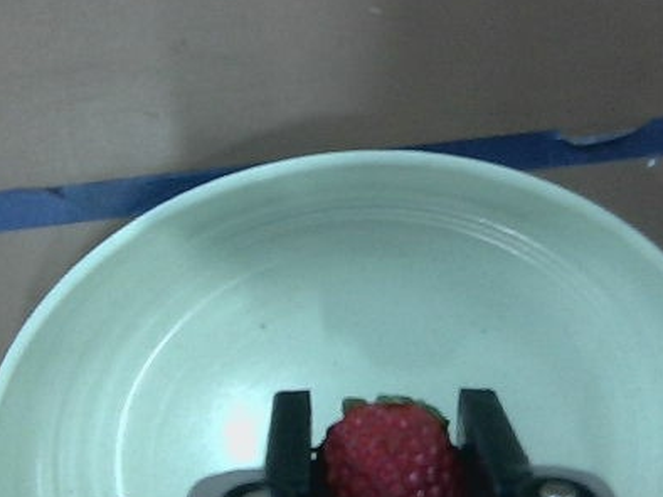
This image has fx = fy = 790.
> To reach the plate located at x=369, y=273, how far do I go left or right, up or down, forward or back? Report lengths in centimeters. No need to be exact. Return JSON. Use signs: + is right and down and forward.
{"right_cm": 0, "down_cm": -2, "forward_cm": 4}
